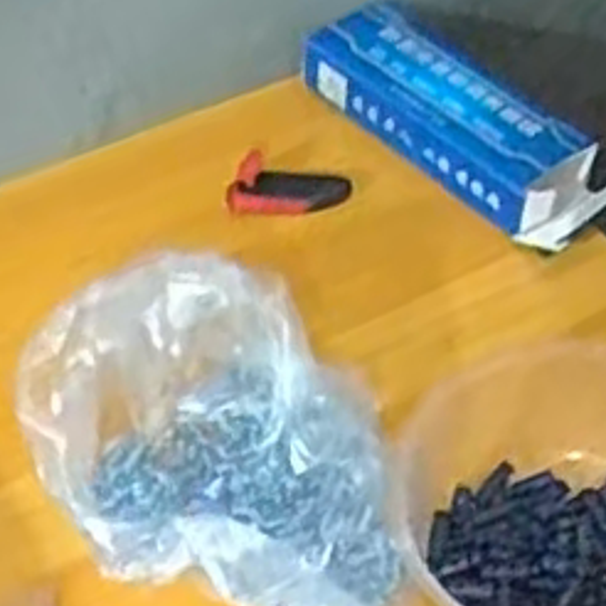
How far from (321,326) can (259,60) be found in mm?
169

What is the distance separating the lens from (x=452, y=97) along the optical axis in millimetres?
690

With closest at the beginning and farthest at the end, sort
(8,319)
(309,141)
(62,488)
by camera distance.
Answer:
(62,488), (8,319), (309,141)

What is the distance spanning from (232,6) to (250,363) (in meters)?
0.224

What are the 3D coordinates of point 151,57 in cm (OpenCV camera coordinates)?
(-7.6, -12.3, 71.9)

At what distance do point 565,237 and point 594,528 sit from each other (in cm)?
16.0

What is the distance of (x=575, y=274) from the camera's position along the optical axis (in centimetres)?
65.9

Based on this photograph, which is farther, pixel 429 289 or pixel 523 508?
pixel 429 289

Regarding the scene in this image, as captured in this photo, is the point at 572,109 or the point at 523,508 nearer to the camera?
the point at 523,508

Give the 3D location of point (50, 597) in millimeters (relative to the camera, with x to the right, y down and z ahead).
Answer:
(-100, 116, 546)

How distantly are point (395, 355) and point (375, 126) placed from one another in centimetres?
13.0

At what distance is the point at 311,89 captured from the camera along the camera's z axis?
0.741m

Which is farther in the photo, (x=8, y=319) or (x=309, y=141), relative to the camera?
(x=309, y=141)

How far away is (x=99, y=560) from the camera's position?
0.546 m

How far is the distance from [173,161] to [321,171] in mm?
77

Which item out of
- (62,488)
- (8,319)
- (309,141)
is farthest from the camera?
(309,141)

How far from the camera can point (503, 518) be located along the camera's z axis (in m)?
0.558

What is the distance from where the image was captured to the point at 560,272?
0.662m

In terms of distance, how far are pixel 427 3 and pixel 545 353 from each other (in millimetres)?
305

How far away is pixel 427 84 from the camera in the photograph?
2.281 ft

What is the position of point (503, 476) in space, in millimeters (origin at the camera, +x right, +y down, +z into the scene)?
(85, 73, 575)

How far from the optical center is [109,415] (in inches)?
23.54

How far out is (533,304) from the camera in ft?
2.142
